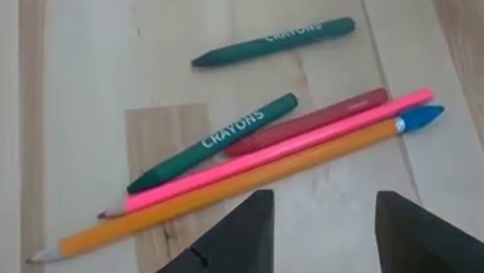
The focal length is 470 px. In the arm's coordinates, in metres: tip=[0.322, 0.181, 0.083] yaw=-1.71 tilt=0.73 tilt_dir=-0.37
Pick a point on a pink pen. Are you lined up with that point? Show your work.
Pink pen: pixel (138, 201)
Spot straight below the gripper: (259, 249)
Offset right in the picture ≈ -0.053 m
Offset up in the picture ≈ 0.017 m
Picture right, in the arm's axes = (cos(yaw), sin(yaw)) = (cos(-1.71), sin(-1.71)) = (-0.139, -0.990)
Picture up, in the arm's axes = (-sin(yaw), cos(yaw)) = (0.990, -0.139)
Move = offset right × picture right + offset up × picture up = -0.053 × (-0.139, -0.990) + 0.017 × (0.990, -0.139) = (0.024, 0.050) m
Target = tip + move = (0.322, 0.181) + (0.024, 0.050) = (0.346, 0.231) m
Distance to move = √(0.024² + 0.050²) = 0.055 m
Lined up (within 0.02 m)? 0.055 ≥ 0.02, so no
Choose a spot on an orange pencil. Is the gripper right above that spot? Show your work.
Orange pencil: pixel (118, 227)
Spot straight below the gripper: (259, 249)
Offset right in the picture ≈ -0.060 m
Offset up in the picture ≈ 0.007 m
Picture right, in the arm's axes = (cos(yaw), sin(yaw)) = (cos(-1.71), sin(-1.71)) = (-0.139, -0.990)
Picture up, in the arm's axes = (-sin(yaw), cos(yaw)) = (0.990, -0.139)
Move = offset right × picture right + offset up × picture up = -0.060 × (-0.139, -0.990) + 0.007 × (0.990, -0.139) = (0.015, 0.058) m
Target = tip + move = (0.322, 0.181) + (0.015, 0.058) = (0.337, 0.239) m
Distance to move = √(0.015² + 0.058²) = 0.060 m
Lined up (within 0.02 m)? 0.060 ≥ 0.02, so no
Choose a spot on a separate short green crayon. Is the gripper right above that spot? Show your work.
Separate short green crayon: pixel (211, 145)
Spot straight below the gripper: (259, 249)
Offset right in the picture ≈ -0.023 m
Offset up in the picture ≈ 0.044 m
Picture right, in the arm's axes = (cos(yaw), sin(yaw)) = (cos(-1.71), sin(-1.71)) = (-0.139, -0.990)
Picture up, in the arm's axes = (-sin(yaw), cos(yaw)) = (0.990, -0.139)
Move = offset right × picture right + offset up × picture up = -0.023 × (-0.139, -0.990) + 0.044 × (0.990, -0.139) = (0.047, 0.017) m
Target = tip + move = (0.322, 0.181) + (0.047, 0.017) = (0.369, 0.198) m
Distance to move = √(0.047² + 0.017²) = 0.050 m
Lined up (within 0.02 m)? 0.050 ≥ 0.02, so no
